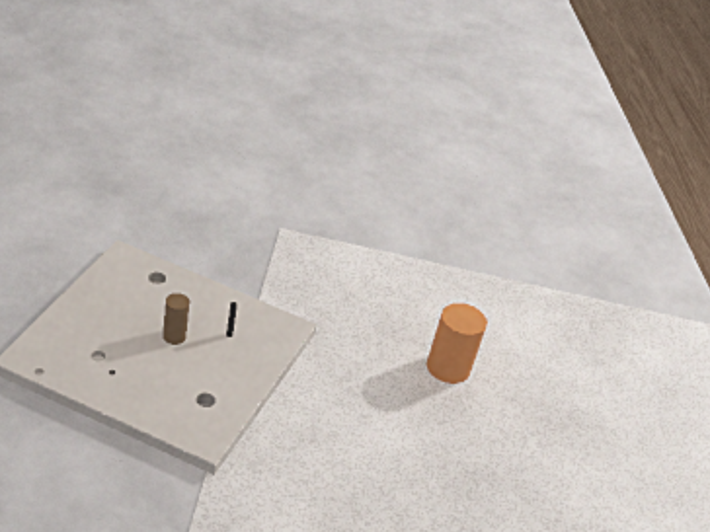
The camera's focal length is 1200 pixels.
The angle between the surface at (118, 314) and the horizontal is 0 degrees.
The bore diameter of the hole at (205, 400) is 13 mm.
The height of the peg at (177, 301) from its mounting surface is 32 mm.
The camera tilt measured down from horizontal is 39 degrees.
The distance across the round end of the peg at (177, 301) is 16 mm.
